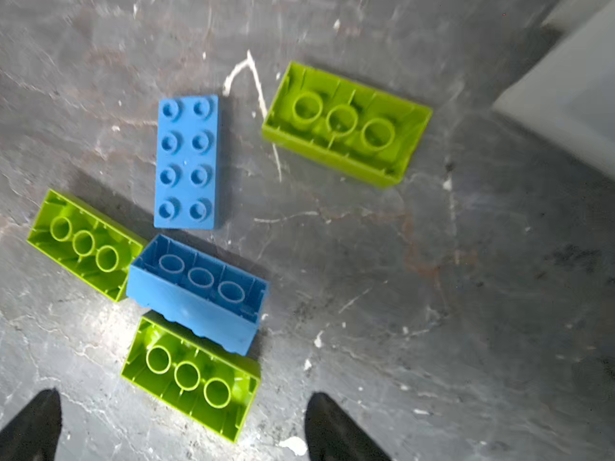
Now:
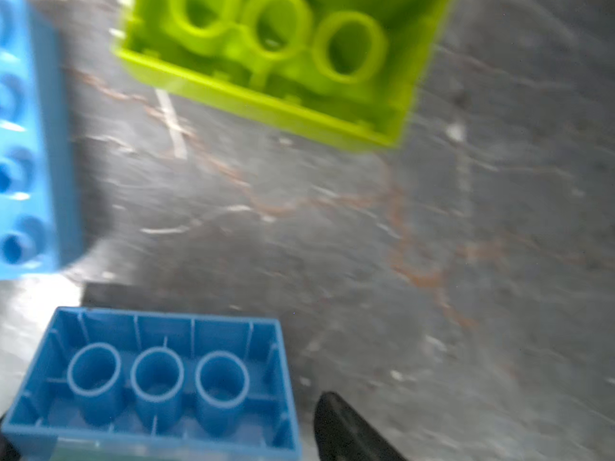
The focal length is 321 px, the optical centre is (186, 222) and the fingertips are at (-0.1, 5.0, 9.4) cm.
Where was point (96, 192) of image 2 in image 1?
[230, 195]
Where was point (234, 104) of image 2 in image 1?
[316, 156]
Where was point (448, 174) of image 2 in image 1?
[442, 208]
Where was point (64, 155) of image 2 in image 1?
[220, 173]
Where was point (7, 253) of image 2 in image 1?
[192, 214]
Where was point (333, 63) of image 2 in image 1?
[369, 140]
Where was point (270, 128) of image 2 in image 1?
[335, 171]
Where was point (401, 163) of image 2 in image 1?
[412, 198]
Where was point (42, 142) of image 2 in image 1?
[216, 163]
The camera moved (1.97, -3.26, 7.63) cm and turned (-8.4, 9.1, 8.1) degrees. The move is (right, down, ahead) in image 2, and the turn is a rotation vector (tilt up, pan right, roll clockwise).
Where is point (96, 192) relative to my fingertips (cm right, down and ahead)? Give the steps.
In image 1: (230, 195)
Lens distortion: small
With the camera's turn undone = (230, 195) rotated by (8.4, -9.1, -8.1) degrees = (172, 145)
Disparity in x = 172 - 96 = 76 px
Pixels from centre = 172 - 186 = -14 px
Depth = (focal length * move right - pixels from centre * move ahead) / disparity = (321 * 1.97 - (-14) * 7.63) / 76 = (632.37 - (-106.82)) / 76 = 739.19 / 76 = 9.7 cm
Right of the camera = (x - centre x) * depth / focal length = (96 - 186) * 9.7 / 321 = -2.7 cm
Down from the camera = (y - centre y) * depth / focal length = (192 - 222) * 9.7 / 321 = -0.9 cm
Offset = (right, down, depth) - fingertips = (-2.7, -0.9, 9.7) - (-0.1, 5.0, 9.4) = (-2.6, -5.9, 0.3) cm
Between the fingers? no
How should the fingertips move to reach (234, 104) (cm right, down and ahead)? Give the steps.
In image 1: (316, 156)
Lens distortion: small
With the camera's turn undone = (316, 156) rotated by (8.4, -9.1, -8.1) degrees = (251, 95)
Disparity in x = 251 - 234 = 17 px
Pixels from centre = 251 - 186 = 65 px
Depth = (focal length * move right - pixels from centre * move ahead) / disparity = (321 * 1.97 - 65 * 7.63) / 17 = (632.37 - 495.95) / 17 = 136.42 / 17 = 8.0 cm
Right of the camera = (x - centre x) * depth / focal length = (234 - 186) * 8.0 / 321 = 1.2 cm
Down from the camera = (y - centre y) * depth / focal length = (104 - 222) * 8.0 / 321 = -2.9 cm
Offset = (right, down, depth) - fingertips = (1.2, -2.9, 8.0) - (-0.1, 5.0, 9.4) = (1.3, -7.9, -1.4) cm
Between the fingers? no
